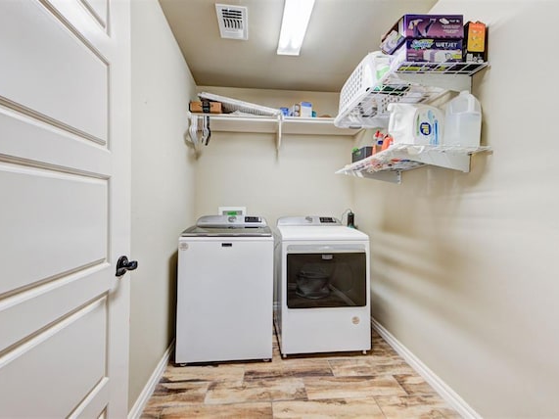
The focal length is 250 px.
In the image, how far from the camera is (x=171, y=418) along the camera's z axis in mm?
1346

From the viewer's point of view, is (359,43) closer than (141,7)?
No

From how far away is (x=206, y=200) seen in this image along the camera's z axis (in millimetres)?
2657

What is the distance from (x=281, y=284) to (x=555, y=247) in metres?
1.49

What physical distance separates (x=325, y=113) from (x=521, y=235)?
215cm

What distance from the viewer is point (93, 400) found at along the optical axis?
2.55 ft

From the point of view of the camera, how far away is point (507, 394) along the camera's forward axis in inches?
46.0

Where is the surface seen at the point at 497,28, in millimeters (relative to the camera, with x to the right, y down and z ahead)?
(1035, -859, 1207)

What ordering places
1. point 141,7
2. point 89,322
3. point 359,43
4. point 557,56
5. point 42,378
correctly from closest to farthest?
1. point 42,378
2. point 89,322
3. point 557,56
4. point 141,7
5. point 359,43

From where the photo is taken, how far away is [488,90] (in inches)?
49.8

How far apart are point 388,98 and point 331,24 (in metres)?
0.71

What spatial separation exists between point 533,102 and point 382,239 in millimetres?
1422

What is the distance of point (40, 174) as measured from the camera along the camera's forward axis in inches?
22.7

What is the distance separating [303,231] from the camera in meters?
2.18

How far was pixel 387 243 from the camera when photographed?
7.20 feet

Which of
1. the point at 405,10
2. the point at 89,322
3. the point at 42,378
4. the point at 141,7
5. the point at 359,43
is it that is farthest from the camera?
the point at 359,43

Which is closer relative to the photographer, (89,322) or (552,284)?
(89,322)

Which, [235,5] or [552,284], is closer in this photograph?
[552,284]

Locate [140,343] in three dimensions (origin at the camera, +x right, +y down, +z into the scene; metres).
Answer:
(-0.78, 0.75, 1.36)

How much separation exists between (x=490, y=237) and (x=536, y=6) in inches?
38.8

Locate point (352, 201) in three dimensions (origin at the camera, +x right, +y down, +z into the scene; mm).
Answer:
(835, -94, 2855)

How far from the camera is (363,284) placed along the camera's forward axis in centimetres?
195

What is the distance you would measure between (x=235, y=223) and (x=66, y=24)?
179 centimetres
